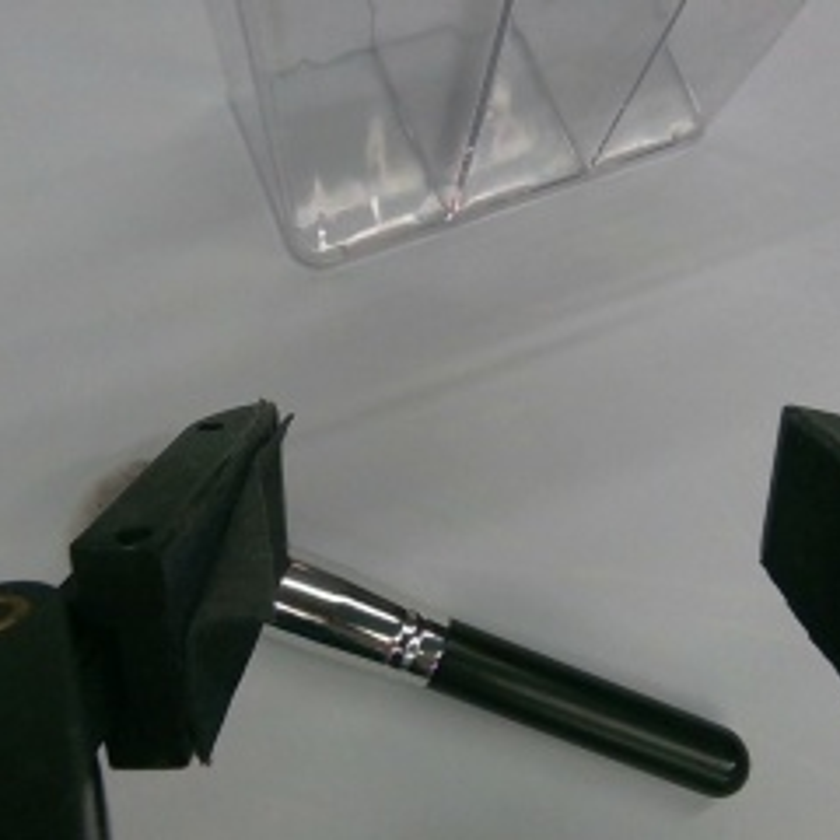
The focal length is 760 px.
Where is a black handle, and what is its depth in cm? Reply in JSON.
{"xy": [502, 677], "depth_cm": 17.1}
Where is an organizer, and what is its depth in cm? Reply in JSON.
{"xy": [425, 110], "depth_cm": 14.6}
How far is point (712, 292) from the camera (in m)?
0.214
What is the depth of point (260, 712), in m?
0.173
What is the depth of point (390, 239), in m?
0.198
